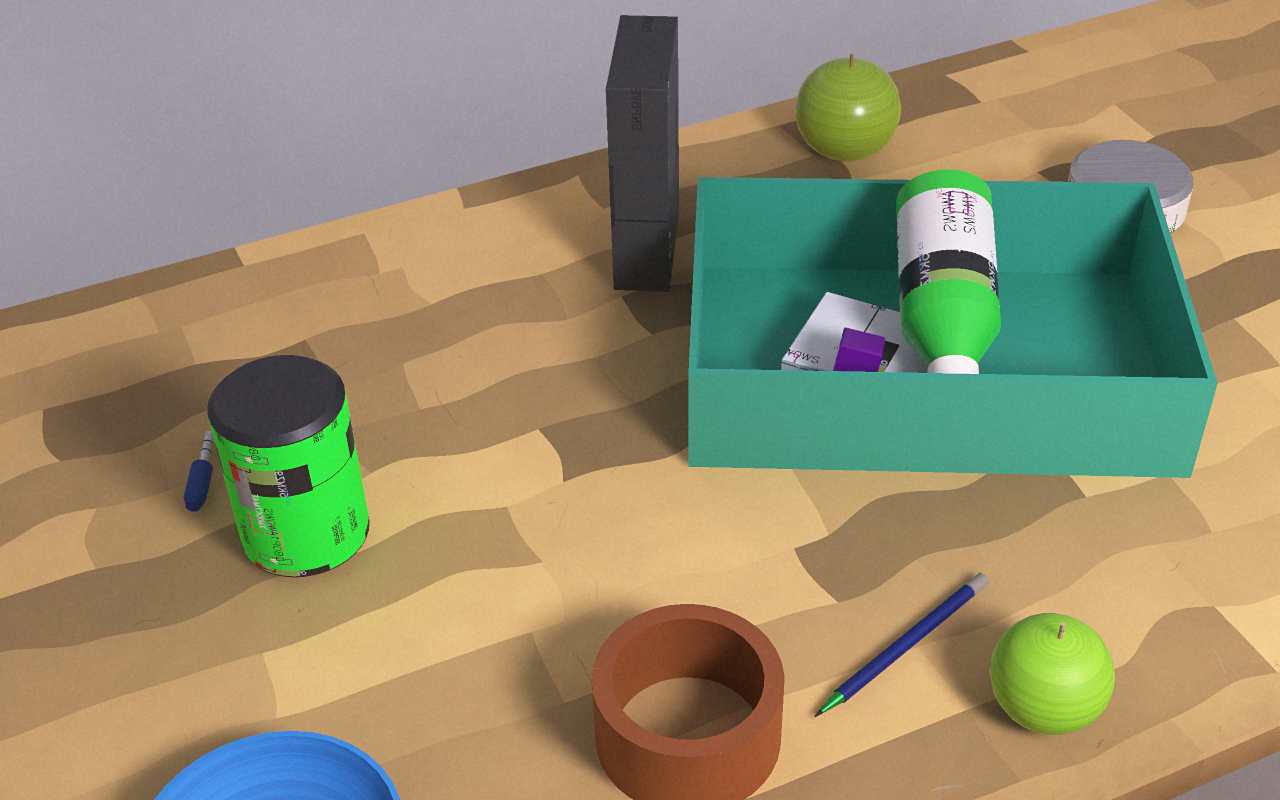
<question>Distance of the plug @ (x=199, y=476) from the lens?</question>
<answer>About 98.0 cm.</answer>
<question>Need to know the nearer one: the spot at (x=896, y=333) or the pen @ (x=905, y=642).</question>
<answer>I'd say the pen @ (x=905, y=642).</answer>
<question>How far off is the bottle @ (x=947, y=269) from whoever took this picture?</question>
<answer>The camera is 98.3 cm from the bottle @ (x=947, y=269).</answer>
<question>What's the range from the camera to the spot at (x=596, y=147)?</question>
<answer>240.5 cm or so.</answer>
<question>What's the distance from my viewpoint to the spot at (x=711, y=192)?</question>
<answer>Approximately 109.6 cm.</answer>
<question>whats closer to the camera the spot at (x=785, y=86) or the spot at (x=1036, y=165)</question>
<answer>The spot at (x=1036, y=165) is the nearer one.</answer>
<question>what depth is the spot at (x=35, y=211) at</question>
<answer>231.3 cm from the camera.</answer>
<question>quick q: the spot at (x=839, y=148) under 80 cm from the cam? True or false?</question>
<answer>false</answer>
